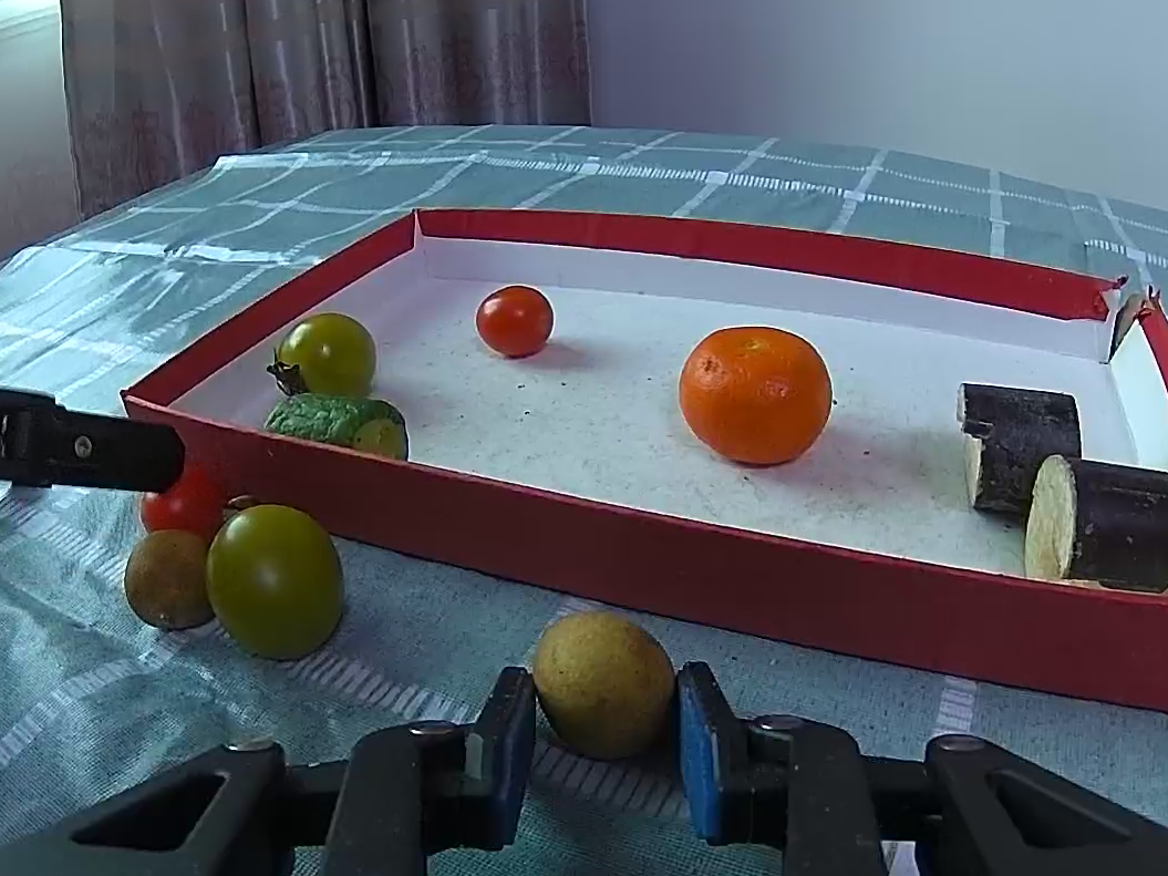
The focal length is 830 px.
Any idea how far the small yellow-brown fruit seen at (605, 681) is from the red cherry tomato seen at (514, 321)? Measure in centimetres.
around 18.5 centimetres
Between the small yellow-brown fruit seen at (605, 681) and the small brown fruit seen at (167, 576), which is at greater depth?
the small brown fruit
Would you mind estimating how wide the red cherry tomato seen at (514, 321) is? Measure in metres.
around 0.028 metres
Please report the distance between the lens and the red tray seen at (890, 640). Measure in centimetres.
around 16.9 centimetres
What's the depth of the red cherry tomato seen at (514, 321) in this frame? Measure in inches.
around 11.5 inches
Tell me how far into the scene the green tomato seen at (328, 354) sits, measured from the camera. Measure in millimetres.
around 263 millimetres
